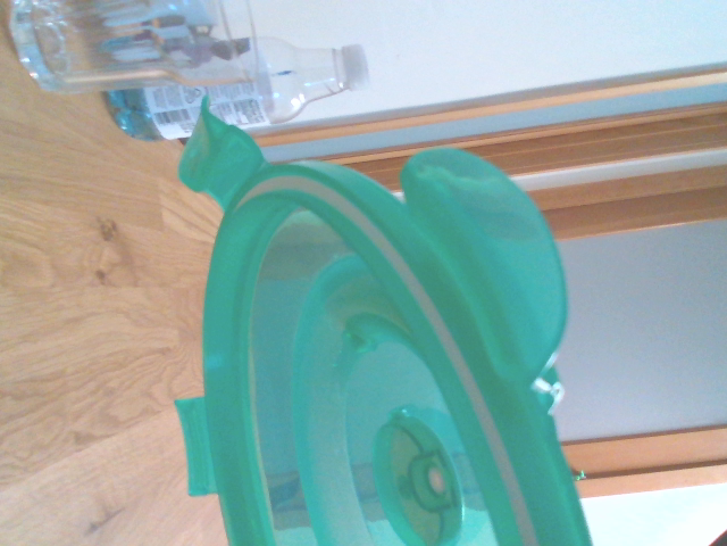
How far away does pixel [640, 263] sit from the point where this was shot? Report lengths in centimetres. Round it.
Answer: 105
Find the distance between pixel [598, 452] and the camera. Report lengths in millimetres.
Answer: 1087
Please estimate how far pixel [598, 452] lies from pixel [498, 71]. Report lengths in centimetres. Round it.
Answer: 61
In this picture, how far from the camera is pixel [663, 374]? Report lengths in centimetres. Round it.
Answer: 109
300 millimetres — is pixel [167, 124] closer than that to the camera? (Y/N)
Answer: N
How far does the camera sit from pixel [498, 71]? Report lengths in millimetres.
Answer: 869
